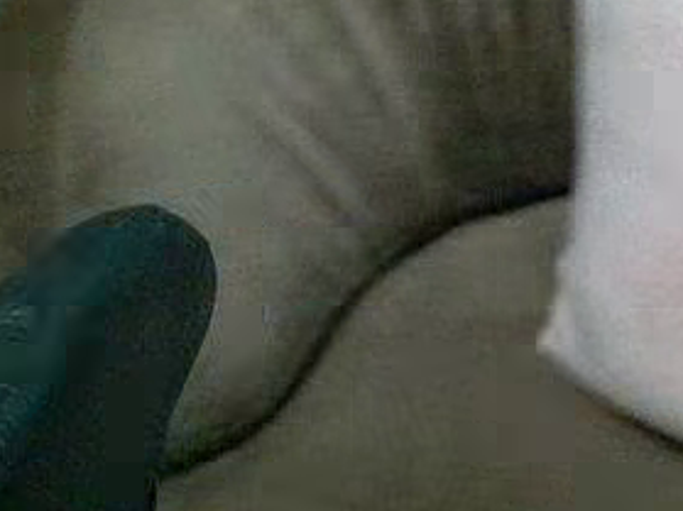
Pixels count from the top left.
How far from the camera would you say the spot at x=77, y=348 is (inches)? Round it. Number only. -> 3
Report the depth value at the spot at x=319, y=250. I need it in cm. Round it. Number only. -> 68
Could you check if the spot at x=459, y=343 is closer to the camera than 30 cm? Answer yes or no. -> No
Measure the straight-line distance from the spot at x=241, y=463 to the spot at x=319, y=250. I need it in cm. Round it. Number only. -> 15
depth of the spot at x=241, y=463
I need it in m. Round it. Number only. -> 0.65
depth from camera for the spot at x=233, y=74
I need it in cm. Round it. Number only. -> 62
